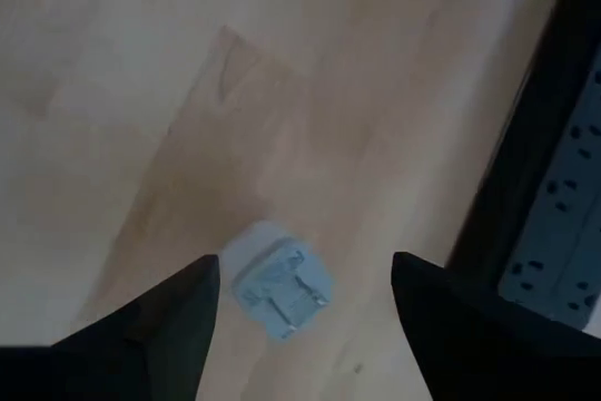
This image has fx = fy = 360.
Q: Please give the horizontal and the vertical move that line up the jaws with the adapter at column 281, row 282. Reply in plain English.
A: In the wrist camera view, aligning the jaws with the adapter at column 281, row 282 takes a move of 0.6 centimetres left and 2.0 centimetres down.
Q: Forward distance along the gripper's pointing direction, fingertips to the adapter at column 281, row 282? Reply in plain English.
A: Projected onto the approach axis, the distance from the fingertips to the adapter at column 281, row 282 comes to 2.1 centimetres.
